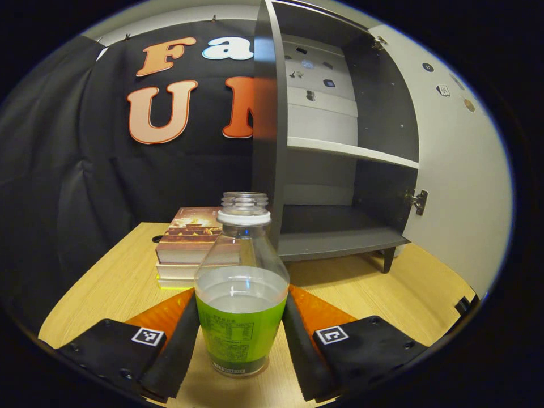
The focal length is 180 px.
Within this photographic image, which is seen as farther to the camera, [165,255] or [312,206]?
[312,206]

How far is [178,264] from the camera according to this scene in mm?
298

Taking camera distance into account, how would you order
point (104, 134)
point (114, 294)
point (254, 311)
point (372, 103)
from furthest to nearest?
point (104, 134) > point (372, 103) > point (114, 294) > point (254, 311)

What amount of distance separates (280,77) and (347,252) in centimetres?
35.4

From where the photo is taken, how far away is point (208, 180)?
0.689 m

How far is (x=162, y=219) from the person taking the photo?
0.710m

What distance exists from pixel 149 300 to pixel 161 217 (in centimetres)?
54.0

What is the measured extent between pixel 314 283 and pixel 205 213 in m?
0.357

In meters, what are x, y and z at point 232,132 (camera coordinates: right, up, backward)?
(-0.145, 0.314, -0.639)

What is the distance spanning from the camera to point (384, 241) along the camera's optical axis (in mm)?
344

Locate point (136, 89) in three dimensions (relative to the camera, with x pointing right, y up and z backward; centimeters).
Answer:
(-56.6, 60.1, -47.4)

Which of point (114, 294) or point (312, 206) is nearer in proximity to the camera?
point (114, 294)

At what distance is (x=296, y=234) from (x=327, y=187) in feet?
0.929

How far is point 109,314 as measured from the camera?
175 mm

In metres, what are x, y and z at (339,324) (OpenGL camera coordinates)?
(0.043, -0.076, -0.076)

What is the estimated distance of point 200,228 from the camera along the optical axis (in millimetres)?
383

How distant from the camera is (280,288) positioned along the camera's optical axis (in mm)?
100

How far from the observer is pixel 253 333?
85mm

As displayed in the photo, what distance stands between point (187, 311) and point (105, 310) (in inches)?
12.89

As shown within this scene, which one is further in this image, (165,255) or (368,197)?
(368,197)

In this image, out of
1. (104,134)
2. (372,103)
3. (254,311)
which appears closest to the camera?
(254,311)

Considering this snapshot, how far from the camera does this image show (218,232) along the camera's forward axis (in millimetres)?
371

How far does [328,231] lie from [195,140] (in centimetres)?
60.2
